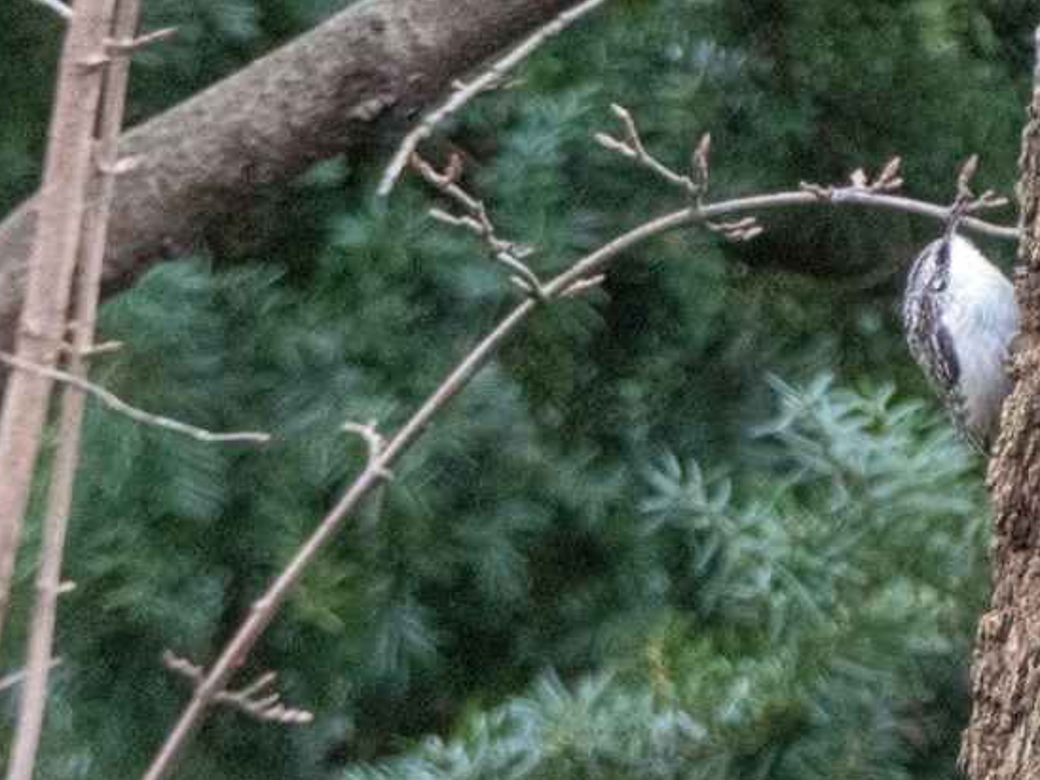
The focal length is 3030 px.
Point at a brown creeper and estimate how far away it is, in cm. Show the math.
Location: (961, 333)
Endpoints: (946, 230), (982, 450)
Span in the image = √((982 - 946)² + (450 - 230)²) = 223 px
Real span ≈ 7.5 cm
Distance from the camera = focal length × real span / span in the image = 3030 × 7.5 / 223 = 101.9 cm
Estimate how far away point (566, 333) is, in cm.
95.5
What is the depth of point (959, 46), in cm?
98.2
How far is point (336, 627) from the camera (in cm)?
89.9
